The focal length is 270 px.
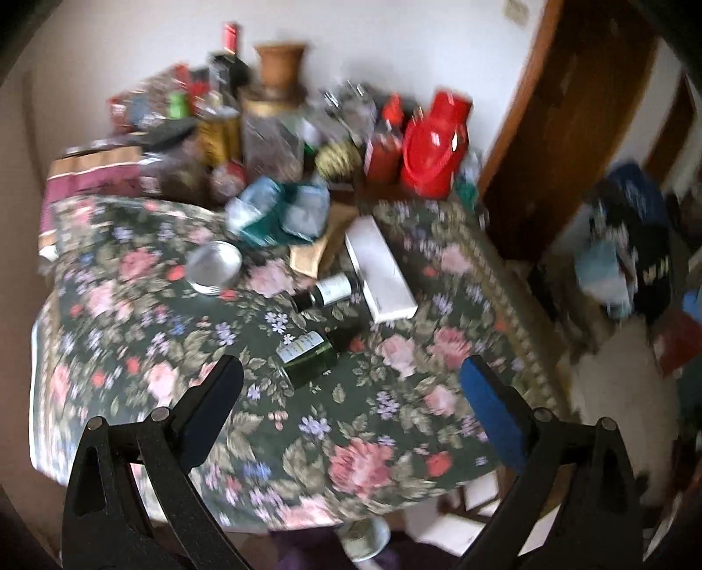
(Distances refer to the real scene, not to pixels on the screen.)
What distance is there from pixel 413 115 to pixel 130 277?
0.50 metres

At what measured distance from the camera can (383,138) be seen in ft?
1.30

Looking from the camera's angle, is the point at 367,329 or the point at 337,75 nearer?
the point at 367,329

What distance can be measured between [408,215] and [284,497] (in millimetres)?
407

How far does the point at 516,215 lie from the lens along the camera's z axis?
1.51m

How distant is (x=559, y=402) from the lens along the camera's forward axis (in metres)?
0.25

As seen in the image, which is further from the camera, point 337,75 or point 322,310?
point 337,75

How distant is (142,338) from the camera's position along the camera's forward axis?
0.780 feet

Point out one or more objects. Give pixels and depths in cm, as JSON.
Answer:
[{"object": "green bottle", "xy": [307, 358], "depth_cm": 22.5}, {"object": "red thermos", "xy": [435, 145], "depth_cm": 36.4}, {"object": "floral-cloth table", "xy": [360, 443], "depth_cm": 21.8}, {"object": "long white box", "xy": [380, 270], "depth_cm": 32.4}, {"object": "brown scrap", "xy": [323, 252], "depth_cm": 31.2}, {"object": "small dark bottle", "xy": [327, 292], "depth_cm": 28.6}]

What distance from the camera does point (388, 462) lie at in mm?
209

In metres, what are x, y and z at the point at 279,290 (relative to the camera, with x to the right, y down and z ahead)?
(-0.084, 0.009, 0.306)

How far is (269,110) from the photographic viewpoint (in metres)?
0.31

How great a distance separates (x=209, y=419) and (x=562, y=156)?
1745 millimetres

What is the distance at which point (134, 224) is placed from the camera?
29.1 centimetres

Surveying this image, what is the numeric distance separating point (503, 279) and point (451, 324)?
13.8cm

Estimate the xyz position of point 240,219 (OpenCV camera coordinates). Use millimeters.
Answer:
(-127, -73, 283)

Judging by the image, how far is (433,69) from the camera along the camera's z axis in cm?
51.5

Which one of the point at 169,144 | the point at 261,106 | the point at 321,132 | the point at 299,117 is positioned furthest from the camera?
the point at 321,132
